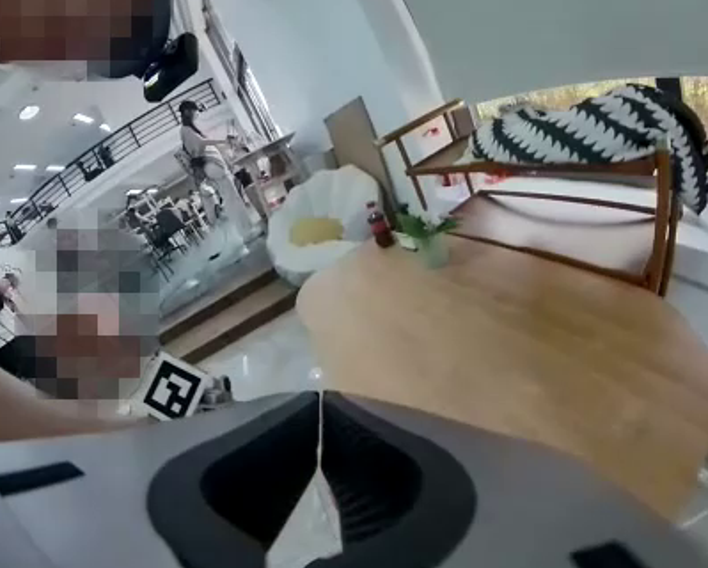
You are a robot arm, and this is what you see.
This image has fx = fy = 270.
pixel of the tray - Not visible
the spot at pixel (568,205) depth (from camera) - 0.67 meters
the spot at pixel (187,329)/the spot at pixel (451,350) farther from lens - The spot at pixel (187,329)
